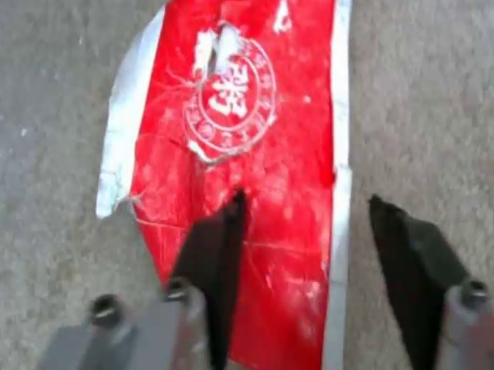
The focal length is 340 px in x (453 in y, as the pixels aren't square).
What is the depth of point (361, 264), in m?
0.157
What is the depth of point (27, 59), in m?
0.187
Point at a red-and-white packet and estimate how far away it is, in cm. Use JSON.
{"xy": [231, 98], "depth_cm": 15.1}
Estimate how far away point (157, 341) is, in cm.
6.8
